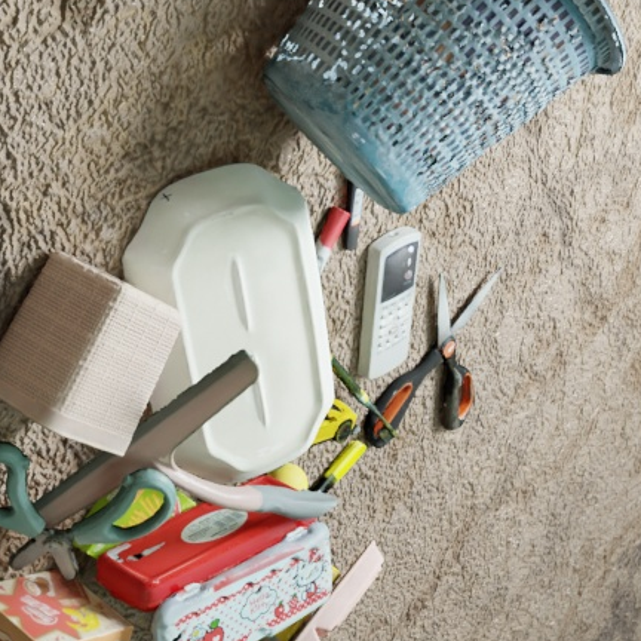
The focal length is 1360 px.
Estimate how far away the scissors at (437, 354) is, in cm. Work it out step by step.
Opposite edges: (500, 271), (366, 443)
True span parallel to the image plane ≈ 22.4 cm
Span in pixels = √((500 - 366)² + (443 - 271)²) = 218 px
Distance = focal length · true span / span in pixels = 1360 · 22.4 / 218 = 139.7 cm
